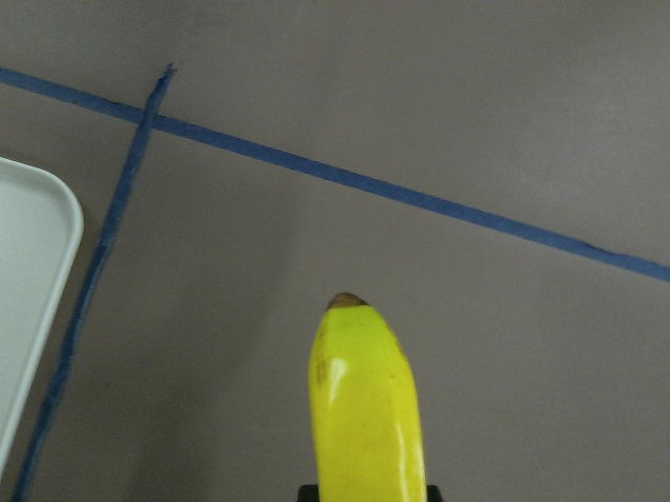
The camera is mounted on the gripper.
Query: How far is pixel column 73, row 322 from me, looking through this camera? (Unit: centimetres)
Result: 29.2
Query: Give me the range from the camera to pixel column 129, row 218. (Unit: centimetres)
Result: 30.2
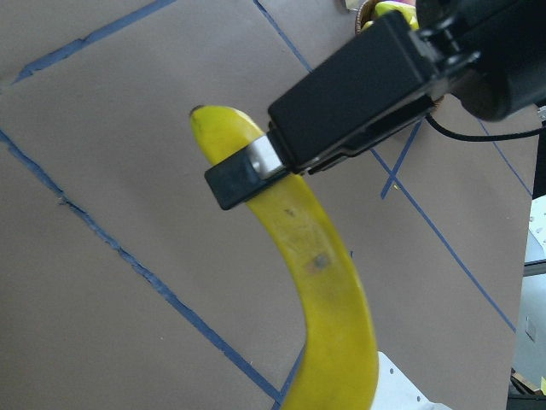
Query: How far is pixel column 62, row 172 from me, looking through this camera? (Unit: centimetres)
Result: 34.8
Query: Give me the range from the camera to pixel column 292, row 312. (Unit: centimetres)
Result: 45.0
